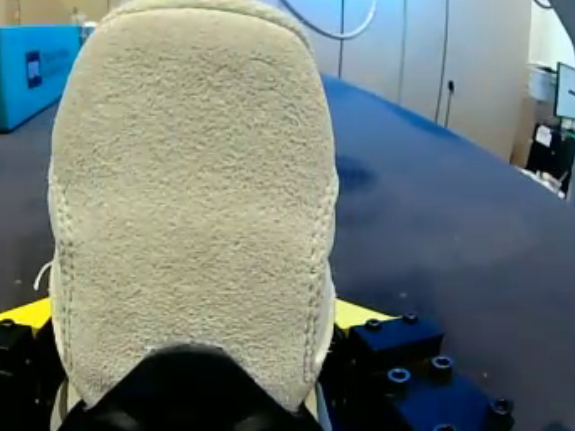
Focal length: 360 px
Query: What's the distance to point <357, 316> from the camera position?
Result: 0.106 meters
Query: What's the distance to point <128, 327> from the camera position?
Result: 0.072 meters
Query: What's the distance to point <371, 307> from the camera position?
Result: 0.173 meters
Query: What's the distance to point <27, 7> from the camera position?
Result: 1.773 meters
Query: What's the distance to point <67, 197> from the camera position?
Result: 0.070 meters
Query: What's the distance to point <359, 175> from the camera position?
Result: 0.324 meters
